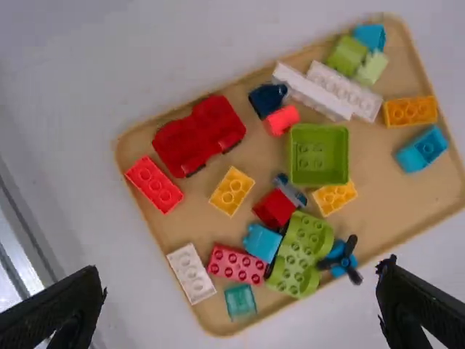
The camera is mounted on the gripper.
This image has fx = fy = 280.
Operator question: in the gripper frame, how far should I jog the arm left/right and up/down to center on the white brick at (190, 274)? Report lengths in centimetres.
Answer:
Aligning the claw with the white brick at (190, 274) in the tool frame takes 5.5 cm left and 16.6 cm down.
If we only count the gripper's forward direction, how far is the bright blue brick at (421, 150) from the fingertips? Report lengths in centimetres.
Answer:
Around 24.7 cm to go.
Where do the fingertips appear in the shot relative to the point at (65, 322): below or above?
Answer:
In the shot, the fingertips are above the point at (65, 322).
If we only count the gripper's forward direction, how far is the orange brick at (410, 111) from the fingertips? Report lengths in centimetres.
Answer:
Around 26.4 cm to go.
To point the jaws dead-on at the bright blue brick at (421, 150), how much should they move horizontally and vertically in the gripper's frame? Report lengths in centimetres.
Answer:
The gripper should go 21.9 cm right and 4.7 cm down.
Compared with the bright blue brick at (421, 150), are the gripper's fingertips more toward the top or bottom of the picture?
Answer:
The gripper's fingertips are closer to the bottom edge than the bright blue brick at (421, 150).
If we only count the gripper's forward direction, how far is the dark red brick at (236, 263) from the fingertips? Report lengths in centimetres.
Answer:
Around 17.3 cm to go.
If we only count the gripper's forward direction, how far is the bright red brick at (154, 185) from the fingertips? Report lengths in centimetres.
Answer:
Around 20.8 cm to go.
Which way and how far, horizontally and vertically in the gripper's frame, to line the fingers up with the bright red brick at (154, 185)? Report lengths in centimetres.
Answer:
To center the bright red brick at (154, 185) on the tool axis, the gripper moves 9.4 cm left and 7.3 cm down.
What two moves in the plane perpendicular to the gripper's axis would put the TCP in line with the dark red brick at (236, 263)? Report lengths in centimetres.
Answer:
The sideways and vertical offset from the gripper's axis to the dark red brick at (236, 263) is 0.3 cm left and 15.4 cm down.
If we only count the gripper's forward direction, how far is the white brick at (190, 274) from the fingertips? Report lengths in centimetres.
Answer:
Around 16.9 cm to go.
